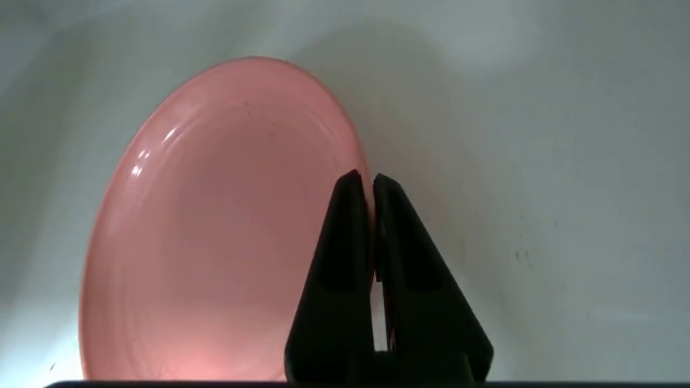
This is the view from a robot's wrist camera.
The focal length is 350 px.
What is the depth value of the plate at column 216, row 237?
163 mm.

how far pixel column 152, row 168 from the plate at column 216, row 237
53 mm.

Looking at this photo, what's the depth of pixel column 152, row 168?
179 mm.

Need to know if pixel column 134, row 166 is further from the camera than pixel column 286, row 75.
Yes.

